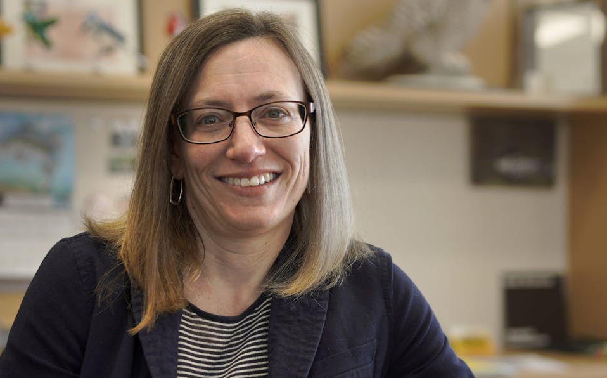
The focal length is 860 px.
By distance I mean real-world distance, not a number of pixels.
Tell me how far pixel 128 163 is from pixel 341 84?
663 mm

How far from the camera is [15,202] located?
2.37m

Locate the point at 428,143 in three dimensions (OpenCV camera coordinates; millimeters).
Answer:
(411, -148, 2880)

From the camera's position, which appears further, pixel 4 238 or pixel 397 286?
pixel 4 238

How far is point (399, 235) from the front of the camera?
9.30 feet

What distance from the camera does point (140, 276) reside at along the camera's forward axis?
123cm

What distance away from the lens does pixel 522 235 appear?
119 inches

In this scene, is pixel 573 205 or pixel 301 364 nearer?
pixel 301 364

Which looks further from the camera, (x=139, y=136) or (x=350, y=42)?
(x=350, y=42)

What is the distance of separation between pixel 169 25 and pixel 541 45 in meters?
1.30

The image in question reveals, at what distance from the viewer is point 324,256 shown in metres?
1.33

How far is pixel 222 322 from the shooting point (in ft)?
4.15

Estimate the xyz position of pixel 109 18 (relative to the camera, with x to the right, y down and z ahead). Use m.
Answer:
(-0.56, -0.49, 2.47)

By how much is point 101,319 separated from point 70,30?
1.42 meters

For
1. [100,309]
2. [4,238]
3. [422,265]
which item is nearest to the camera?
[100,309]

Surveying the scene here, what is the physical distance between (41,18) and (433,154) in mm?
1314

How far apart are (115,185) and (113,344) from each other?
1.38m

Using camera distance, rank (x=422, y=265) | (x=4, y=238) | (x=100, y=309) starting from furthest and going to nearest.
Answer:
(x=422, y=265) → (x=4, y=238) → (x=100, y=309)

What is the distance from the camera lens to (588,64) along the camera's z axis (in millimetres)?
2913

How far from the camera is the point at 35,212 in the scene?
2.40 metres

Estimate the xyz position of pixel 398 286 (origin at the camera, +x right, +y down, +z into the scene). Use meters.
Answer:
(0.15, 0.15, 1.36)

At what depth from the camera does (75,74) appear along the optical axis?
2.25m

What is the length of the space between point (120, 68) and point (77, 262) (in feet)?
4.03
